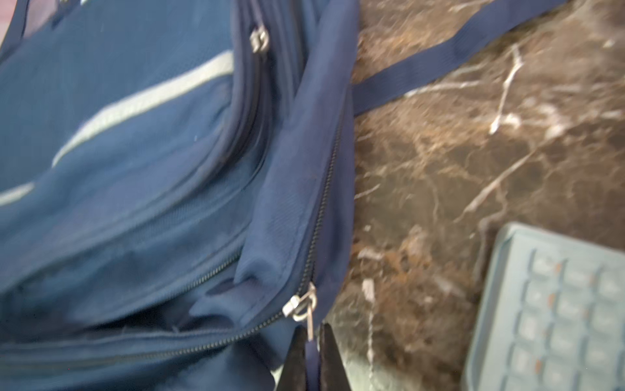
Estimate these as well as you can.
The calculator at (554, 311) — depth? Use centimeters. The depth is 9 cm.
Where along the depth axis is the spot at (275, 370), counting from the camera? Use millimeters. It's roughly 119 mm from the lens.
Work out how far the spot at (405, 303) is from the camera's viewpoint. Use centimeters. Estimated at 12 cm.
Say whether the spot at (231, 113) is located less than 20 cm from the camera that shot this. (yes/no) yes
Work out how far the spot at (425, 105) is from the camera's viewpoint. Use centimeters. Estimated at 14 cm.
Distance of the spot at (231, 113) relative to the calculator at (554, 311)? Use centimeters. I get 17 cm.
